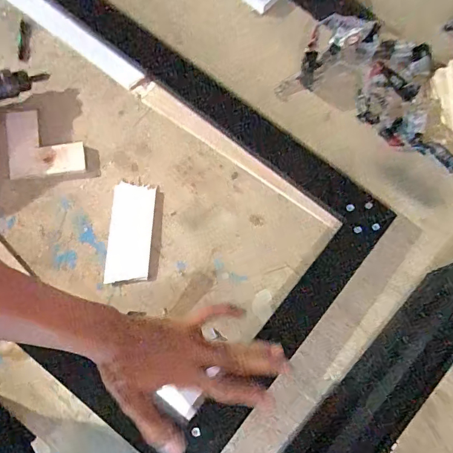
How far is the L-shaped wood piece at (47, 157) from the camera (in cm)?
52.4
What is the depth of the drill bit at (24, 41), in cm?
56.5
